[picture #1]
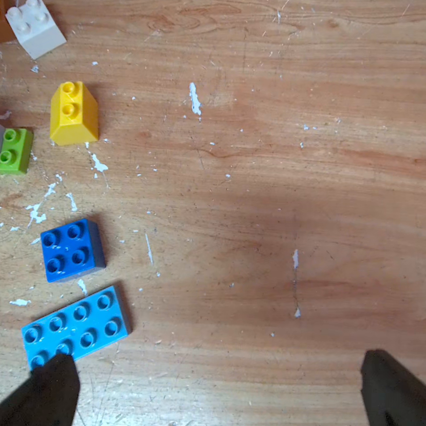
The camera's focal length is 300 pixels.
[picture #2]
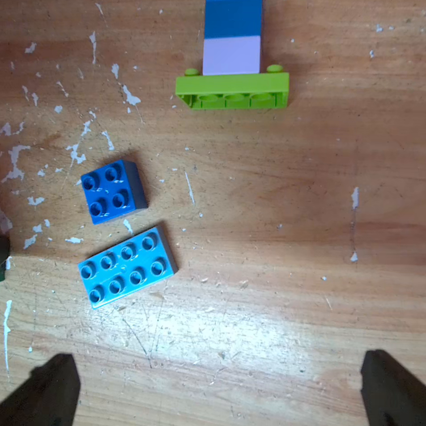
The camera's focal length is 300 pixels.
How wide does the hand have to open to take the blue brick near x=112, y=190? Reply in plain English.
The blue brick near x=112, y=190 has a width of 3.7 centimetres.
